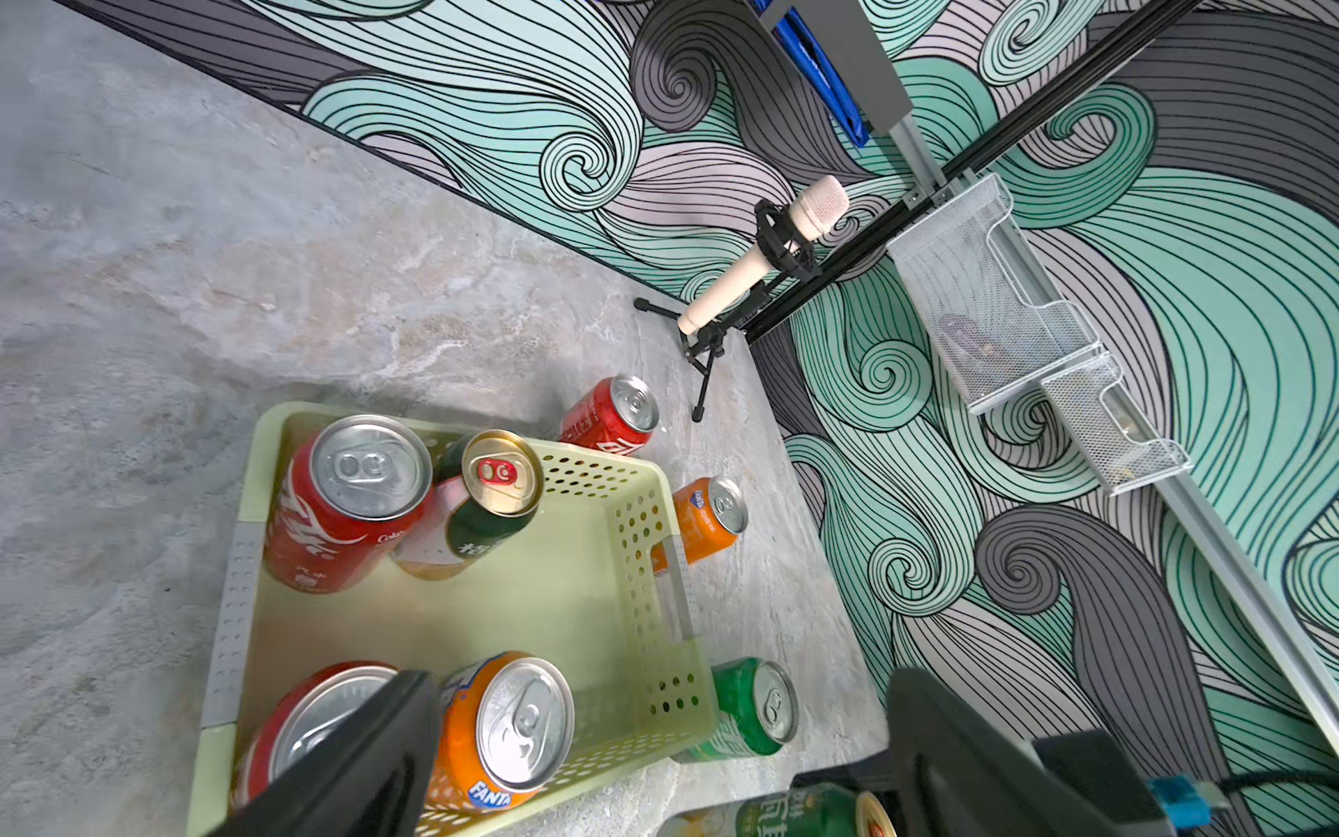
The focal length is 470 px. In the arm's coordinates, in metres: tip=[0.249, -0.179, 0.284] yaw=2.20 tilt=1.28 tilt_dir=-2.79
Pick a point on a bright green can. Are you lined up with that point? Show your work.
Bright green can: at (755, 692)
Spot straight below the gripper: (326, 792)
Offset right in the image ~ 0.238 m
Offset up in the image ~ 0.060 m
Image right, in the arm's axes = (cos(yaw), sin(yaw)) = (cos(2.20), sin(2.20)) = (-0.589, 0.808)
Image up, in the arm's axes = (-sin(yaw), cos(yaw)) = (-0.808, -0.589)
Move = offset right * image right + offset up * image up = 0.238 * (-0.589, 0.808) + 0.060 * (-0.808, -0.589) = (-0.189, 0.157) m
Target = tip + move = (0.249, -0.179) + (-0.189, 0.157) = (0.060, -0.022) m
Length of the move = sqrt((-0.189)**2 + 0.157**2) = 0.246 m
Lined up (within 0.02 m)? 0.246 >= 0.02, so no
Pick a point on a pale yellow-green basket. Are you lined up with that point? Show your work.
Pale yellow-green basket: at (565, 597)
Spot straight below the gripper: (326, 792)
Offset right in the image ~ 0.129 m
Offset up in the image ~ 0.133 m
Image right, in the arm's axes = (cos(yaw), sin(yaw)) = (cos(2.20), sin(2.20)) = (-0.589, 0.808)
Image up, in the arm's axes = (-sin(yaw), cos(yaw)) = (-0.808, -0.589)
Move = offset right * image right + offset up * image up = 0.129 * (-0.589, 0.808) + 0.133 * (-0.808, -0.589) = (-0.183, 0.026) m
Target = tip + move = (0.249, -0.179) + (-0.183, 0.026) = (0.066, -0.153) m
Length of the move = sqrt((-0.183)**2 + 0.026**2) = 0.185 m
Lined up (within 0.02 m)? 0.185 >= 0.02, so no
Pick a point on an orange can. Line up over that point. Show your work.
Orange can: at (708, 501)
Spot straight below the gripper: (326, 792)
Offset right in the image ~ 0.199 m
Offset up in the image ~ 0.199 m
Image right, in the arm's axes = (cos(yaw), sin(yaw)) = (cos(2.20), sin(2.20)) = (-0.589, 0.808)
Image up, in the arm's axes = (-sin(yaw), cos(yaw)) = (-0.808, -0.589)
Move = offset right * image right + offset up * image up = 0.199 * (-0.589, 0.808) + 0.199 * (-0.808, -0.589) = (-0.278, 0.044) m
Target = tip + move = (0.249, -0.179) + (-0.278, 0.044) = (-0.029, -0.135) m
Length of the move = sqrt((-0.278)**2 + 0.044**2) = 0.281 m
Already lined up (within 0.02 m)? 0.281 >= 0.02, so no
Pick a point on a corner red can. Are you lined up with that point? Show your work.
Corner red can: at (356, 486)
Spot straight below the gripper: (326, 792)
Offset right in the image ~ -0.055 m (as if seen from straight overhead; perspective puts the point's pixel right of the landing spot)
Offset up in the image ~ 0.103 m
Image right, in the arm's axes = (cos(yaw), sin(yaw)) = (cos(2.20), sin(2.20)) = (-0.589, 0.808)
Image up, in the arm's axes = (-sin(yaw), cos(yaw)) = (-0.808, -0.589)
Move = offset right * image right + offset up * image up = -0.055 * (-0.589, 0.808) + 0.103 * (-0.808, -0.589) = (-0.051, -0.105) m
Target = tip + move = (0.249, -0.179) + (-0.051, -0.105) = (0.198, -0.284) m
Length of the move = sqrt((-0.051)**2 + (-0.105)**2) = 0.117 m
Lined up (within 0.02 m)? 0.117 >= 0.02, so no
